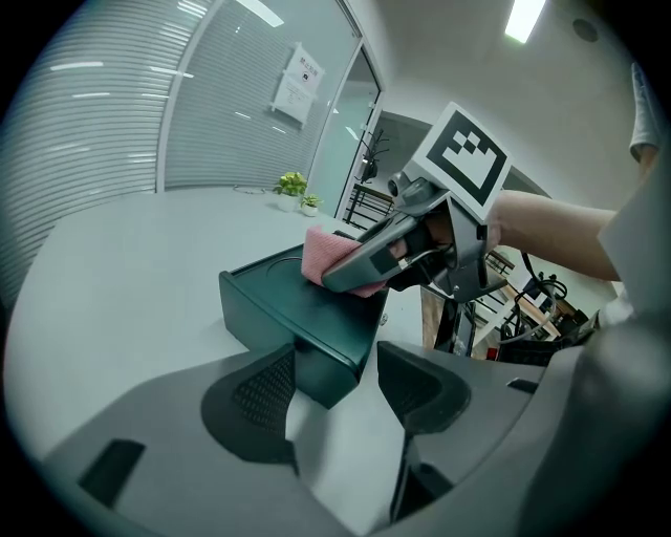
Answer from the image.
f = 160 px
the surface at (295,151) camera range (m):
0.972
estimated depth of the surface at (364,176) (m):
1.862
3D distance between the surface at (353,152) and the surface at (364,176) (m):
0.359
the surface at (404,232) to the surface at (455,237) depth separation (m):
0.020
